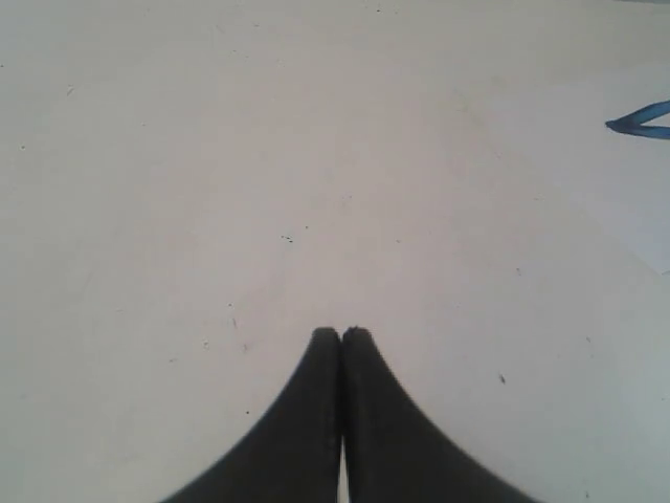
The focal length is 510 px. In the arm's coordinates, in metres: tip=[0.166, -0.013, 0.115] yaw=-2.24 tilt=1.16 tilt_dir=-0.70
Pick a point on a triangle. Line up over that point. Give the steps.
Triangle: pixel (642, 121)
Going straight down, the gripper lands: below the picture
Error right in the picture ≈ 0.267 m
Error up in the picture ≈ 0.315 m
Picture right, in the arm's axes = (cos(yaw), sin(yaw)) = (cos(-2.24), sin(-2.24)) = (-0.620, -0.784)
Picture up, in the arm's axes = (-sin(yaw), cos(yaw)) = (0.784, -0.620)
Move = error right * picture right + error up * picture up = 0.267 * (-0.620, -0.784) + 0.315 * (0.784, -0.620) = (0.081, -0.405) m
Goal = tip + move = (0.166, -0.013) + (0.081, -0.405) = (0.247, -0.418) m
Distance to move = sqrt(0.081^2 + (-0.405)^2) = 0.413 m
Already lined up (within 0.02 m)? 0.413 >= 0.02, so no
